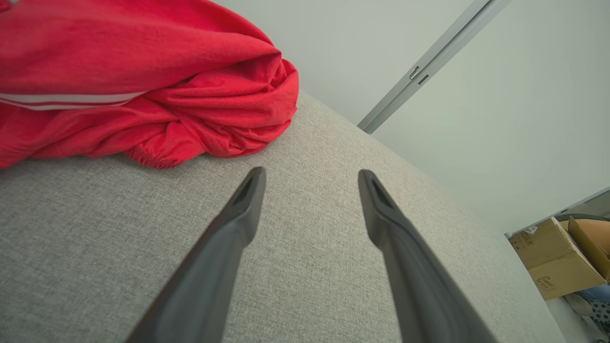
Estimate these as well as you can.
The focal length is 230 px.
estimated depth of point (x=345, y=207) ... 10.7 inches
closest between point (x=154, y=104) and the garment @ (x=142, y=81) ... the garment @ (x=142, y=81)
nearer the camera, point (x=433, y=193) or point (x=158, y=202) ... point (x=158, y=202)
